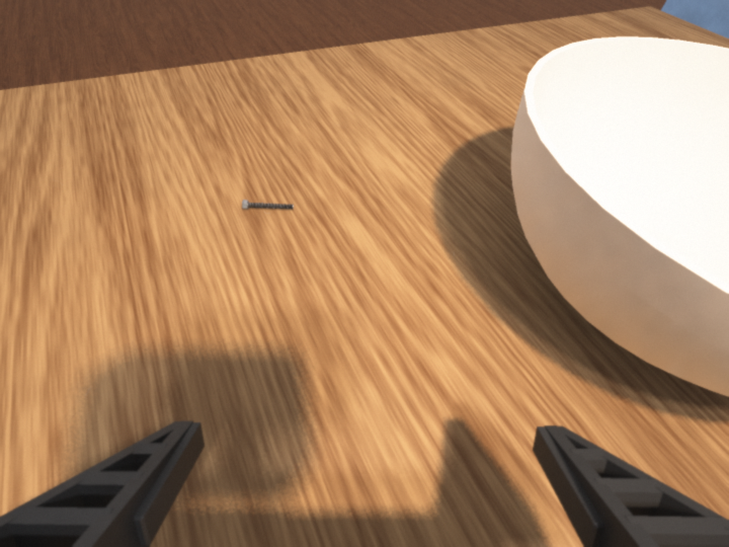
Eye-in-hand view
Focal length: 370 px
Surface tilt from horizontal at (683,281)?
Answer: 83°.
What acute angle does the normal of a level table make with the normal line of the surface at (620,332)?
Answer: 59°.
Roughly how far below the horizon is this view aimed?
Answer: 52°.
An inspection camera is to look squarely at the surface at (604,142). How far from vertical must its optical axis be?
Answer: 52°.
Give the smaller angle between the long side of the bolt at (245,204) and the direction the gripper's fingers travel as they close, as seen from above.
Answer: 2°.
